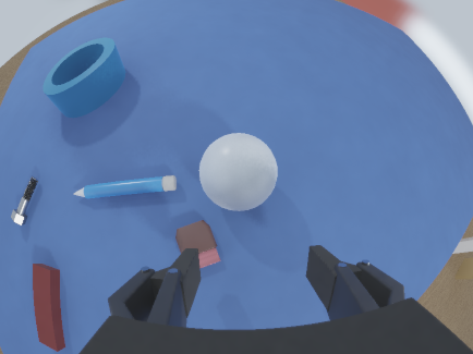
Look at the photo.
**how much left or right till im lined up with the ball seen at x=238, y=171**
left: 0.01 metres

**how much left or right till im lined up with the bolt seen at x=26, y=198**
left: 0.24 metres

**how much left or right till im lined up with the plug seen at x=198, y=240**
left: 0.04 metres

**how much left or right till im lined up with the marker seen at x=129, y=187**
left: 0.10 metres

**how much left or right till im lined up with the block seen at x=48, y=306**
left: 0.19 metres

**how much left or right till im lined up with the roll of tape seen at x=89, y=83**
left: 0.17 metres

